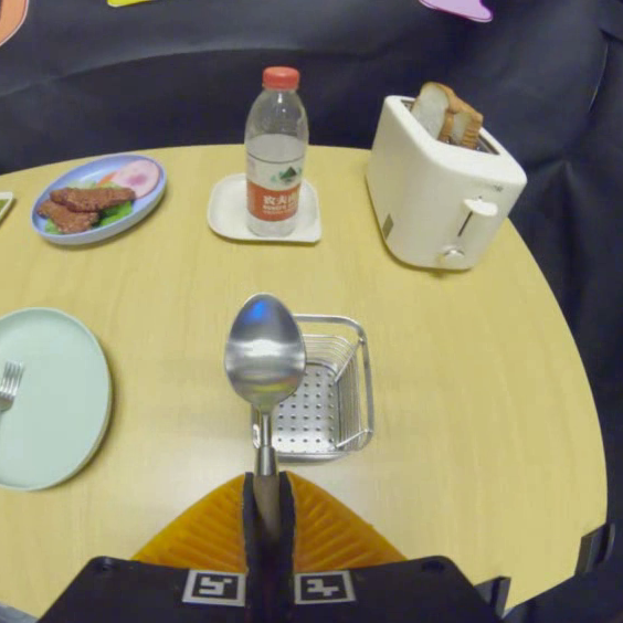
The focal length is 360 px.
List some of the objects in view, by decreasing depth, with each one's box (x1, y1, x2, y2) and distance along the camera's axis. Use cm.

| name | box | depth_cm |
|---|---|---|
| blue oval plate | [31, 154, 167, 245] | 47.1 |
| white square plate | [208, 173, 321, 244] | 44.1 |
| brown meat piece | [51, 186, 136, 212] | 40.5 |
| brown meat piece | [38, 200, 99, 234] | 39.0 |
| white toaster | [366, 96, 527, 270] | 30.9 |
| bread slice | [411, 82, 483, 149] | 30.5 |
| metal wire basket | [273, 315, 374, 462] | 29.3 |
| plastic water bottle | [244, 66, 308, 237] | 27.5 |

